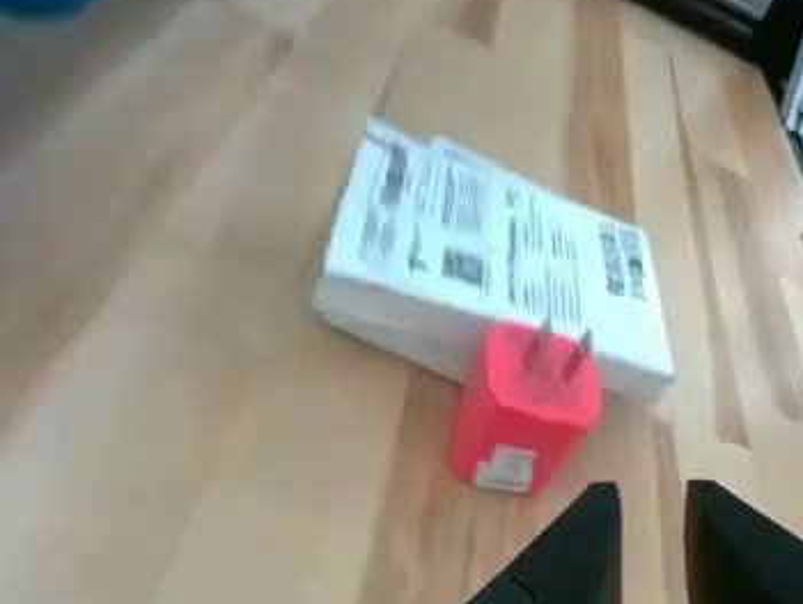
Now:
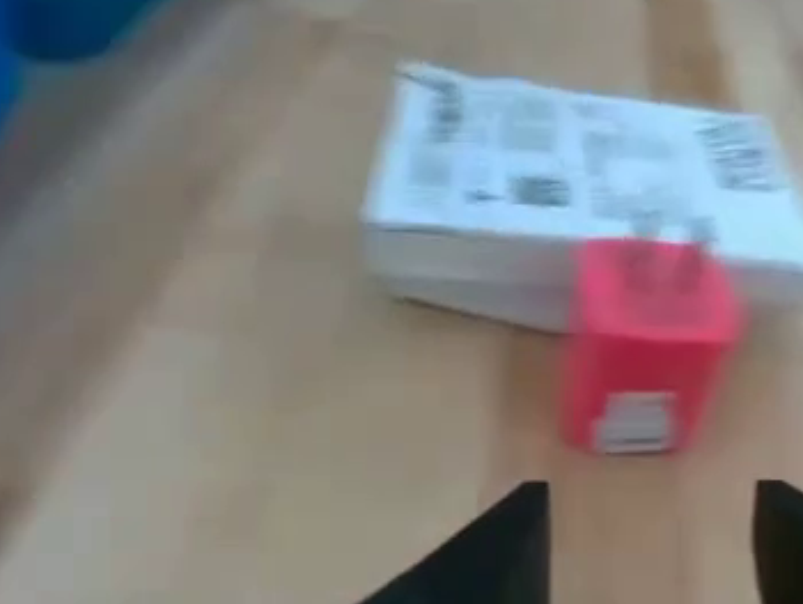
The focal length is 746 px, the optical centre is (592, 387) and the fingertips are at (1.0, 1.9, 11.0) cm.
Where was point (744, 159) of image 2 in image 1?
[627, 267]
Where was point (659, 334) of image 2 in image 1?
[541, 411]
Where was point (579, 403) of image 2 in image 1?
[471, 447]
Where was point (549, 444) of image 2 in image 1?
[436, 473]
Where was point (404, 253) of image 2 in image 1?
[345, 297]
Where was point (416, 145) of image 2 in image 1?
[368, 204]
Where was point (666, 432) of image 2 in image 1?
[528, 480]
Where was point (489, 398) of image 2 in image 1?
[391, 427]
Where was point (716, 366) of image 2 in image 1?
[577, 440]
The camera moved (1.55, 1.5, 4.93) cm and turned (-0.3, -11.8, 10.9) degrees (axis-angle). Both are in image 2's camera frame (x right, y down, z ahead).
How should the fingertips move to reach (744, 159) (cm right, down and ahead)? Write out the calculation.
In image 1: (627, 267)
Lens distortion: small
Corrected for the turn = (627, 267) rotated by (0.3, 11.8, -10.9) degrees = (759, 240)
Shift in y = 240 − 159 = 81 px
Pixels from centre = 240 − 387 = -147 px
Depth = (focal length × move down − pixels from centre × move ahead) ÷ shift = (746 × 1.5 − (-147) × 4.93) ÷ 81 = (1119 − (-724.71)) ÷ 81 = 1843.71 ÷ 81 = 22.8 cm
Right of the camera = (x − centre x) × depth ÷ focal length = (744 − 592) × 22.8 ÷ 746 = 4.6 cm
Down from the camera = (y − centre y) × depth ÷ focal length = (159 − 387) × 22.8 ÷ 746 = -7.0 cm
From the fingertips = (right, down, depth) − fingertips = (4.6, -7.0, 22.8) − (1.0, 1.9, 11.0) = (3.6, -8.9, 11.8) cm
Between the fingers? no
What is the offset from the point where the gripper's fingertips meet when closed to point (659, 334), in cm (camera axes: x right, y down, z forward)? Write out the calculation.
In image 1: (541, 411)
Lens distortion: small
Corrected for the turn = (541, 411) rotated by (0.3, 11.8, -10.9) degrees = (700, 402)
Shift in y = 402 − 334 = 68 px
Pixels from centre = 402 − 387 = 15 px
Depth = (focal length × move down − pixels from centre × move ahead) ÷ shift = (746 × 1.5 − 15 × 4.93) ÷ 68 = (1119 − 73.95) ÷ 68 = 1045.05 ÷ 68 = 15.4 cm
Right of the camera = (x − centre x) × depth ÷ focal length = (659 − 592) × 15.4 ÷ 746 = 1.4 cm
Down from the camera = (y − centre y) × depth ÷ focal length = (334 − 387) × 15.4 ÷ 746 = -1.1 cm
From the fingertips = (right, down, depth) − fingertips = (1.4, -1.1, 15.4) − (1.0, 1.9, 11.0) = (0.4, -3.0, 4.4) cm
Between the fingers? no
